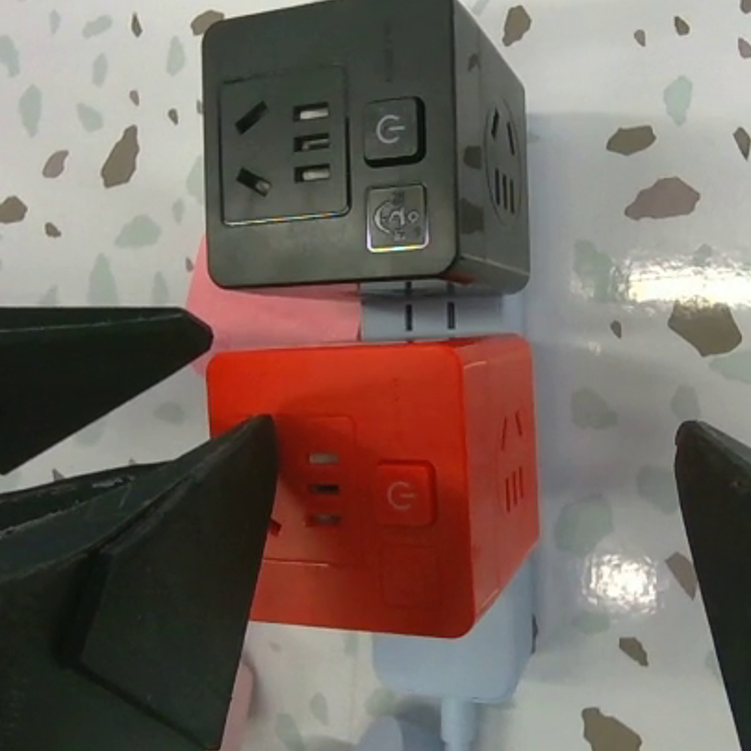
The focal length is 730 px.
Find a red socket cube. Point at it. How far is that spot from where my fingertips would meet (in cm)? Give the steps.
Where the fingertips would meet: at (478, 440), depth ≈ 14.9 cm
Red socket cube: at (369, 492), depth ≈ 14.6 cm
Forward = object depth - fingertip depth = 14.6 - 14.9 = -0.3 cm
Right of the fingertips ≈ -2.2 cm
Down from the fingertips ≈ 1.0 cm
Straight-line distance = √(forward² + right² + down²) = √((-0.3)² + (-2.2)² + 1.0²) = 2.4 cm
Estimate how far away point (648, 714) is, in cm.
21.7
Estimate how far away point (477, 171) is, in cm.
15.3
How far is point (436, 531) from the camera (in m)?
0.143
